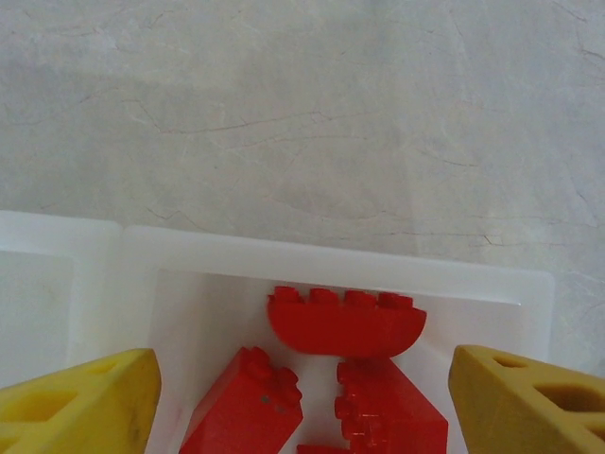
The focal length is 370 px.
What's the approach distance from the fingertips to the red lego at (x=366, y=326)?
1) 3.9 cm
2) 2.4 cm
1) 3.9 cm
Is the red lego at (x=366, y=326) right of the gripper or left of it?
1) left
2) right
2) right
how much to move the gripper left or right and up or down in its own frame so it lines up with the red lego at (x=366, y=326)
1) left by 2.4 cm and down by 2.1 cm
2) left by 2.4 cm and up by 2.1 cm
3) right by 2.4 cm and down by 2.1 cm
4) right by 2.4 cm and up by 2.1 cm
3) right by 2.4 cm and down by 2.1 cm
